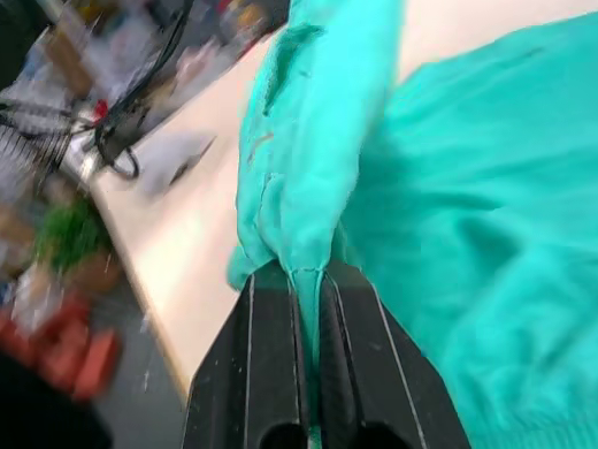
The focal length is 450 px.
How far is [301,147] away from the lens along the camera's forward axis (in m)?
0.102

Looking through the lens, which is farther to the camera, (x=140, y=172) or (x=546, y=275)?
(x=140, y=172)

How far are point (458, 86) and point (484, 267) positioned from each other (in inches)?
6.51

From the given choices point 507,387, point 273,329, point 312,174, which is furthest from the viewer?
point 507,387

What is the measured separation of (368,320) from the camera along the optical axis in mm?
71

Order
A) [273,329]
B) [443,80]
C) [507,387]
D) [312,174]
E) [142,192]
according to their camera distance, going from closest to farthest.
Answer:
[273,329], [312,174], [507,387], [443,80], [142,192]

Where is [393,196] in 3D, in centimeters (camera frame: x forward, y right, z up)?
(26.4, 5.4, 1.6)

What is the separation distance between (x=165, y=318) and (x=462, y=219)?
8.63 inches

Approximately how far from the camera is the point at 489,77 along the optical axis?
0.312 metres

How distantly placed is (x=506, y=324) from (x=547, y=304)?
0.017 meters

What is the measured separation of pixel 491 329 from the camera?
0.169 metres

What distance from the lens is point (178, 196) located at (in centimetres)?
46.6

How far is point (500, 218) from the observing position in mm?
215

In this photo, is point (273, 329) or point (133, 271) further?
point (133, 271)

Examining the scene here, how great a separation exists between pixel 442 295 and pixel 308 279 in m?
0.131

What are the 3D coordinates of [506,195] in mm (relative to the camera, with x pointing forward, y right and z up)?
(230, 103, 15)

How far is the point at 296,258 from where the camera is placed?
0.084m

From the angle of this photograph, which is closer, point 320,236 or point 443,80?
point 320,236

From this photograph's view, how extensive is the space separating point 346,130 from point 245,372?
6.2 centimetres

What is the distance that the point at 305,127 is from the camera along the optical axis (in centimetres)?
10.6

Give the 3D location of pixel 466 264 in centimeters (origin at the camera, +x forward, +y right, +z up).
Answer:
(20.7, 7.5, -1.8)

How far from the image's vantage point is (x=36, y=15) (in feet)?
0.996

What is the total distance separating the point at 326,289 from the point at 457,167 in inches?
8.17
